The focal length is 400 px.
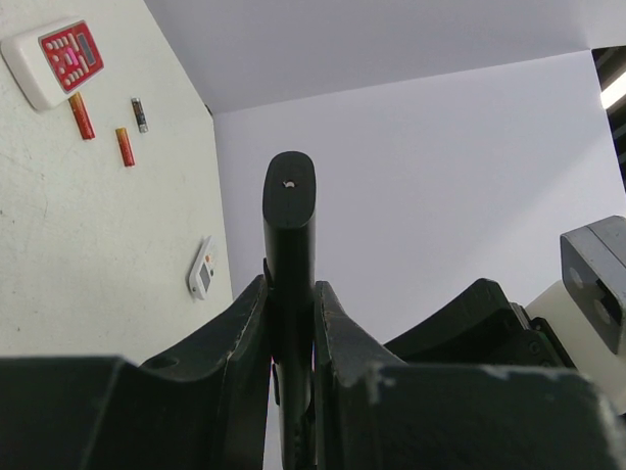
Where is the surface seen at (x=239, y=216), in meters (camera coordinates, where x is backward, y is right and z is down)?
(-0.928, -0.170, -0.044)

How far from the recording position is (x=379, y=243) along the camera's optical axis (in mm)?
891

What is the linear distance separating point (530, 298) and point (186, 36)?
86.6 cm

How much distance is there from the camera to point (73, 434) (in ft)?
0.10

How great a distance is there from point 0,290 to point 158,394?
281 millimetres

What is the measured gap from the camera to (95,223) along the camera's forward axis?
1.241 feet

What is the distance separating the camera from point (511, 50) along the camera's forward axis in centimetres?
93.7

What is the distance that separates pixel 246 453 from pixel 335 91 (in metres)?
0.99

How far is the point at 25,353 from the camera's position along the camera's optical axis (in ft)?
0.87

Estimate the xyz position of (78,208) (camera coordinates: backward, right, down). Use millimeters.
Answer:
(-354, -211, -23)

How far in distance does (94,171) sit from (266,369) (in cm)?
36.1

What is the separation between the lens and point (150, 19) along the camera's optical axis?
24.92 inches

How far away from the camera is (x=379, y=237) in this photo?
2.932ft

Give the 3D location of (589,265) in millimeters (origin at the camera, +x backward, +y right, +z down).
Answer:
(-152, 104, 11)

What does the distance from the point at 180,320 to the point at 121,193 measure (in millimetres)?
195

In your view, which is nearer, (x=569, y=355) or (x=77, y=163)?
(x=569, y=355)

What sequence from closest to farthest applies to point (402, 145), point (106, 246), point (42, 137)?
point (42, 137)
point (106, 246)
point (402, 145)

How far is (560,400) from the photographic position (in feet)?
0.10

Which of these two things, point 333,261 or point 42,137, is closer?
point 42,137

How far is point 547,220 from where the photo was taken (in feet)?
2.89

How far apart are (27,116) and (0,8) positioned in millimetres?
81

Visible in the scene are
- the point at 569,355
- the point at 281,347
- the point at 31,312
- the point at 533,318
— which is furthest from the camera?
the point at 31,312

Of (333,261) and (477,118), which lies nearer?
(333,261)
